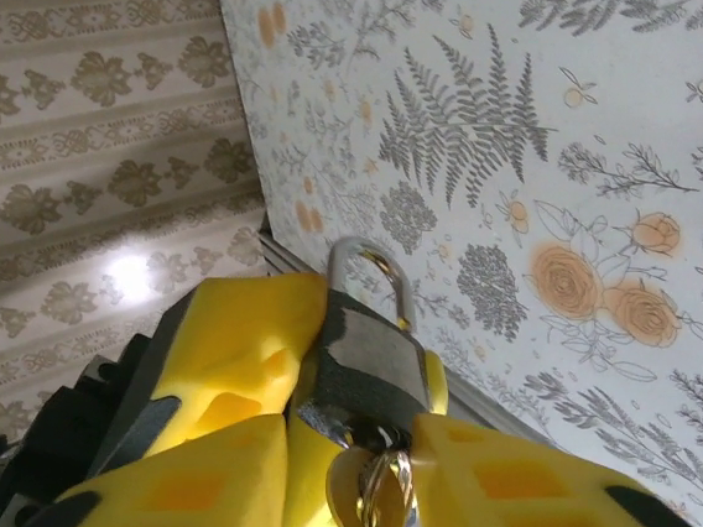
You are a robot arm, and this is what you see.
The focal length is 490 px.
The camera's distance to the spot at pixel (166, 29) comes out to 24.8 inches.
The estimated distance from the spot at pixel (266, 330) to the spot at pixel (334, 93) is 13.1 inches.
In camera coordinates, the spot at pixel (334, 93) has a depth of 15.4 inches.
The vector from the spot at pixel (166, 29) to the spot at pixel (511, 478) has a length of 28.0 inches.
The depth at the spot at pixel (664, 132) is 6.9 inches.
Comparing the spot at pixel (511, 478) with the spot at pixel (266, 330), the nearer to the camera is the spot at pixel (511, 478).
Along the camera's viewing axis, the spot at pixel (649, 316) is 8.2 inches out.
